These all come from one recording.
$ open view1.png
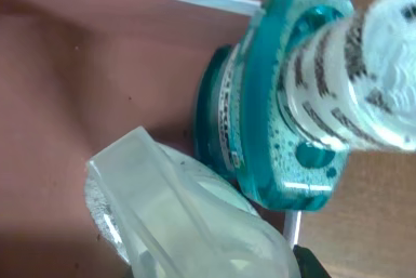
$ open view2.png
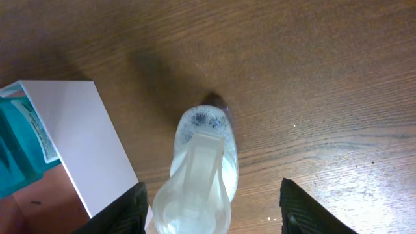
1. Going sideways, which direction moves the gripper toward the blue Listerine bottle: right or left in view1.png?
right
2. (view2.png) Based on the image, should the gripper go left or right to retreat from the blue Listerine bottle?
right
